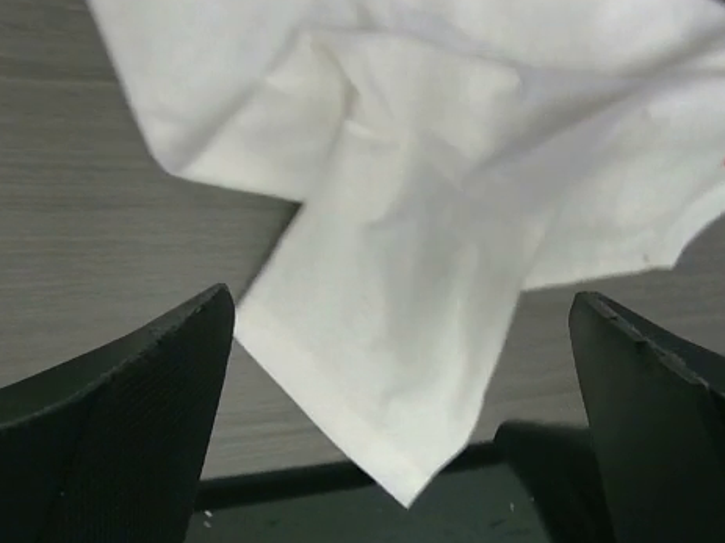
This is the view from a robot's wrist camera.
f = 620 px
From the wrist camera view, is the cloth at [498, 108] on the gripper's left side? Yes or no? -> no
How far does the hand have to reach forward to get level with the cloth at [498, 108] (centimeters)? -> about 22.3 centimetres
